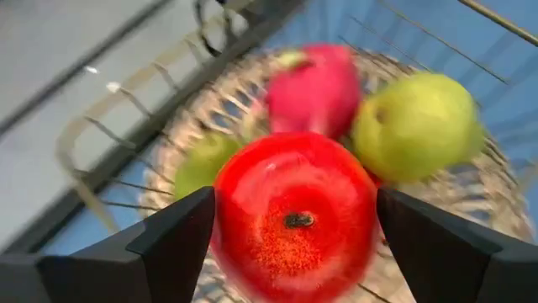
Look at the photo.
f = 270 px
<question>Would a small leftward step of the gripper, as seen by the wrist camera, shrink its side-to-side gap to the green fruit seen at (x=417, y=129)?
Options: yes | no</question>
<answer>no</answer>
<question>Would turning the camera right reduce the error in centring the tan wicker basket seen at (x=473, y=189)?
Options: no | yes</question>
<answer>yes</answer>
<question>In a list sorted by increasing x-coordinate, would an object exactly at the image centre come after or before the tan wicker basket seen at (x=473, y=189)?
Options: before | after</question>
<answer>before</answer>
